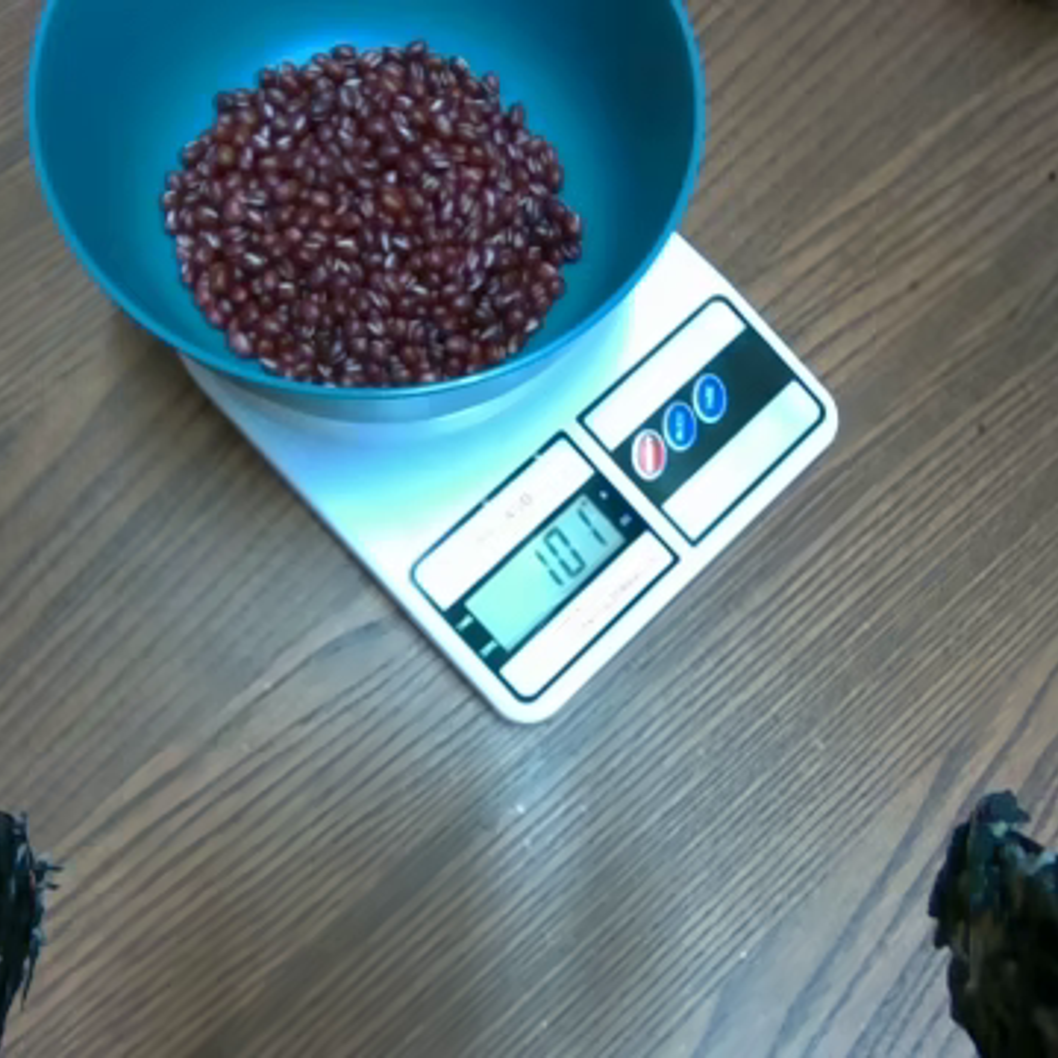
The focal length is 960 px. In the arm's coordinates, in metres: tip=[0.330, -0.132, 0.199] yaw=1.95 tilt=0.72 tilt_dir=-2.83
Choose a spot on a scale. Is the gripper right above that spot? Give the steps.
Scale: at (542, 509)
Where the gripper would land: (461, 818)
Gap right in the image ≈ 0.023 m
Gap up in the image ≈ 0.093 m
Image right, in the arm's axes = (cos(yaw), sin(yaw)) = (cos(1.95), sin(1.95)) = (-0.370, 0.929)
Image up, in the arm's axes = (-sin(yaw), cos(yaw)) = (-0.929, -0.370)
Move = gap right × image right + gap up × image up = 0.023 × (-0.370, 0.929) + 0.093 × (-0.929, -0.370) = (-0.095, -0.013) m
New position = tip + move = (0.330, -0.132) + (-0.095, -0.013) = (0.235, -0.145) m
Length of the move = √((-0.095)² + (-0.013)²) = 0.096 m
Lined up (within 0.02 m)? 0.096 ≥ 0.02, so no
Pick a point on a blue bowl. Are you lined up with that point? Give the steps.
Blue bowl: at (595, 60)
Where the gripper would land: (461, 818)
Gap right in the image ≈ 0.035 m
Gap up in the image ≈ 0.217 m
Image right, in the arm's axes = (cos(yaw), sin(yaw)) = (cos(1.95), sin(1.95)) = (-0.370, 0.929)
Image up, in the arm's axes = (-sin(yaw), cos(yaw)) = (-0.929, -0.370)
Move = gap right × image right + gap up × image up = 0.035 × (-0.370, 0.929) + 0.217 × (-0.929, -0.370) = (-0.215, -0.048) m
New position = tip + move = (0.330, -0.132) + (-0.215, -0.048) = (0.115, -0.180) m
Length of the move = √((-0.215)² + (-0.048)²) = 0.220 m
Lined up (within 0.02 m)? 0.220 ≥ 0.02, so no
